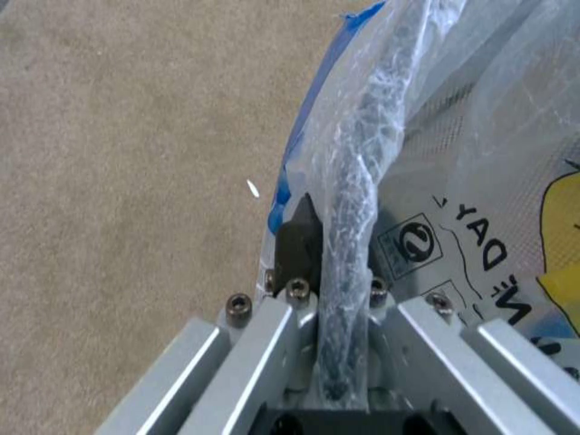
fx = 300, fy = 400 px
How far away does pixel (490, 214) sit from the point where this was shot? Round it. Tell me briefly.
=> That's 21 centimetres.
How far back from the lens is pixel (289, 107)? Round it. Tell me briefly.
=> Somewhere near 56 centimetres.
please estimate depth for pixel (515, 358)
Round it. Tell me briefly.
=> The depth is 7 centimetres.
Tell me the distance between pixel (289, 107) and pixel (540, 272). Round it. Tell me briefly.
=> Approximately 44 centimetres.
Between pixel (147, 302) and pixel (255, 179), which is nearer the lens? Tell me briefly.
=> Pretty sure it's pixel (147, 302).
